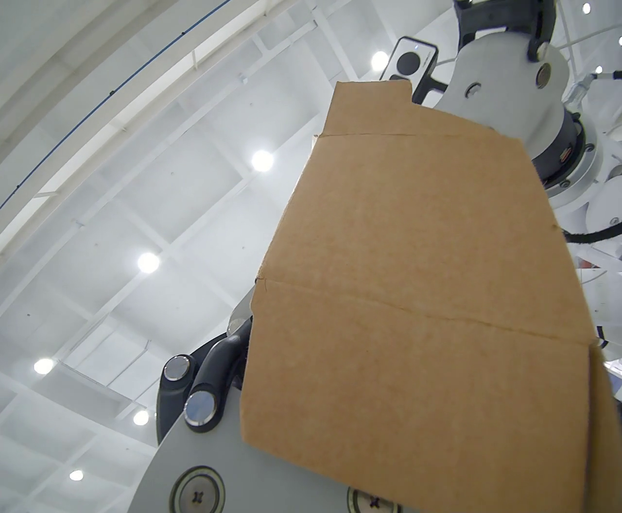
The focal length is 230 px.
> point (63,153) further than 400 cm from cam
No.
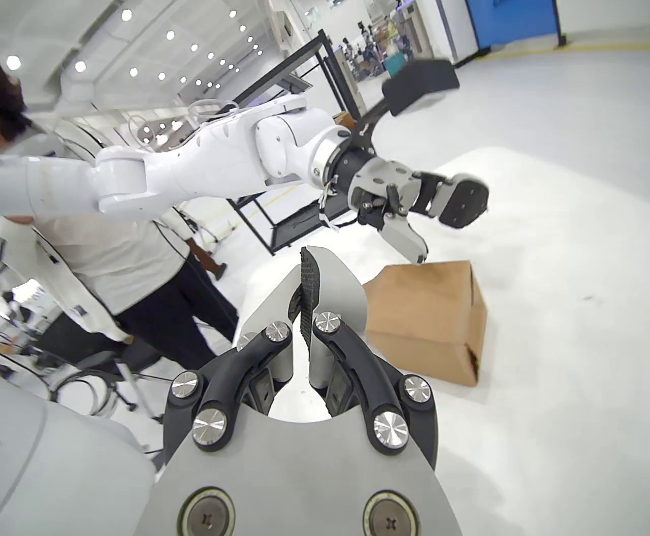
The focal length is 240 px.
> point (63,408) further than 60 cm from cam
No.
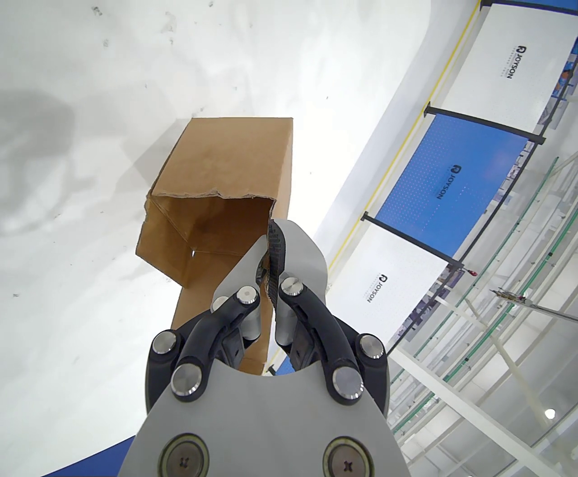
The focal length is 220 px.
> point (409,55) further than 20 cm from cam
Yes.
